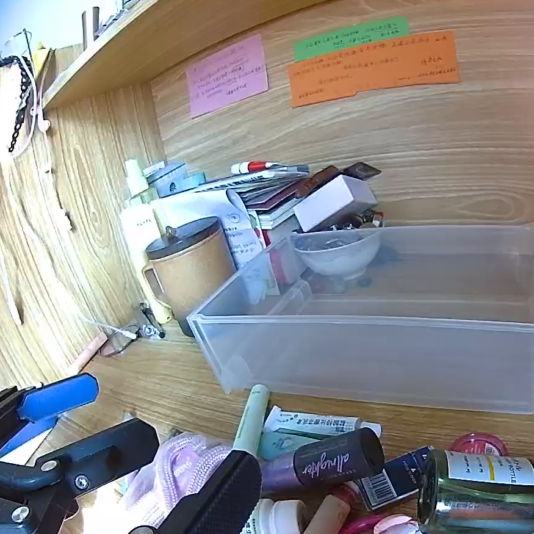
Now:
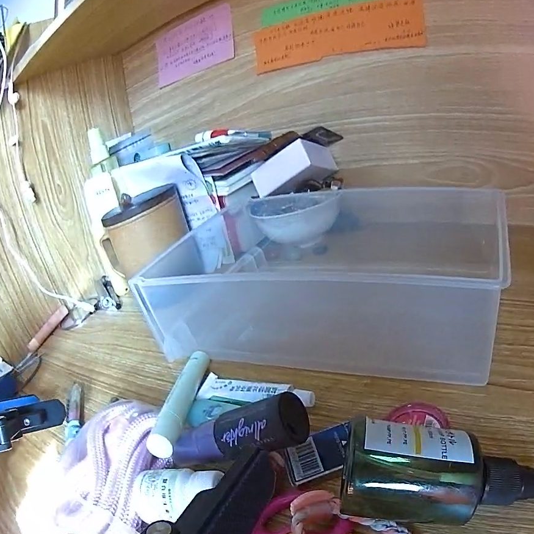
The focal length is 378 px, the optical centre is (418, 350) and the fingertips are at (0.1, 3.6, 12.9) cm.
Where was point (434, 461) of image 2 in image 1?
[505, 486]
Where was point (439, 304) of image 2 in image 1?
[497, 345]
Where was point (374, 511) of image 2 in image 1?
[448, 530]
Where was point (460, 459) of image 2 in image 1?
[526, 483]
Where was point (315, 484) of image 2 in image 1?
[390, 509]
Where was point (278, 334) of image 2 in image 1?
[336, 370]
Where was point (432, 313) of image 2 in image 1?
[490, 353]
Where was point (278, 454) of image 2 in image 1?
[354, 482]
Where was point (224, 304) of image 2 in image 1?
[280, 340]
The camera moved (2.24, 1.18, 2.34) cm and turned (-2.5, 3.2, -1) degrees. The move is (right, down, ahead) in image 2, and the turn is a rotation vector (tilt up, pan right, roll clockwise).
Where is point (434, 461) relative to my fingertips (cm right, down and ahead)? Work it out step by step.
Same point in image 1: (505, 486)
Lens distortion: too large to triangulate
Estimated depth: about 13.7 cm
Right of the camera: about 0.6 cm
Down from the camera: about 4.2 cm
From the fingertips = (right, down, depth) - fingertips = (0.6, 4.2, 13.7) - (0.1, 3.6, 12.9) = (0.5, 0.6, 0.8) cm
If I closed now, would that point be between the fingertips? maybe
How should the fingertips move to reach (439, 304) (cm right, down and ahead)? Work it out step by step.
Same point in image 1: (497, 345)
Lens distortion: small
Without the rotation = (497, 345) rotated by (2.5, -3.2, 1) degrees = (476, 330)
Parallax in x = 476 - 439 = 37 px
Pixels from centre = 476 - 418 = 58 px
Depth = (focal length * move right - pixels from centre * move ahead) / parallax = (378 * 2.24 - 58 * 2.34) / 37 = (846.72 - 135.72) / 37 = 711 / 37 = 19.2 cm
Right of the camera = (x - centre x) * depth / focal length = (439 - 418) * 19.2 / 378 = 1.1 cm
Down from the camera = (y - centre y) * depth / focal length = (304 - 350) * 19.2 / 378 = -2.3 cm
From the fingertips = (right, down, depth) - fingertips = (1.1, -2.3, 19.2) - (0.1, 3.6, 12.9) = (1.0, -5.9, 6.3) cm
If I closed now, would that point be between the fingertips? no
